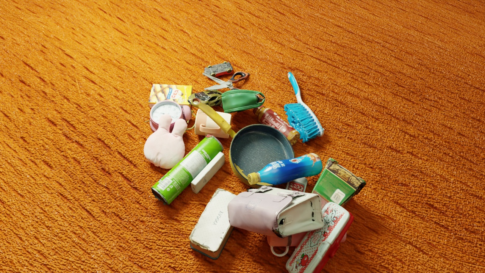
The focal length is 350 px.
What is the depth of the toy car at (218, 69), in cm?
127.3
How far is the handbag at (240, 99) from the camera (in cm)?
111.1
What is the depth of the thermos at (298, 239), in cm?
89.7
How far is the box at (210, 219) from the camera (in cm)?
91.4
